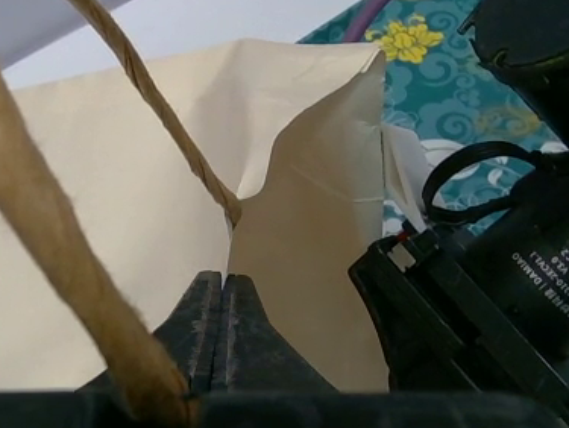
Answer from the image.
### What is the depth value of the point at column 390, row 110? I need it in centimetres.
45.4cm.

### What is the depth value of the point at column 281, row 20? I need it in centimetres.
51.5cm.

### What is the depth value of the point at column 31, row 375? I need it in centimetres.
34.2cm.

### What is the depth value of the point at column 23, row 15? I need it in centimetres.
50.0cm.

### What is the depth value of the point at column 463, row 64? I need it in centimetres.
47.5cm.

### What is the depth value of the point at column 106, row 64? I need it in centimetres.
50.3cm.

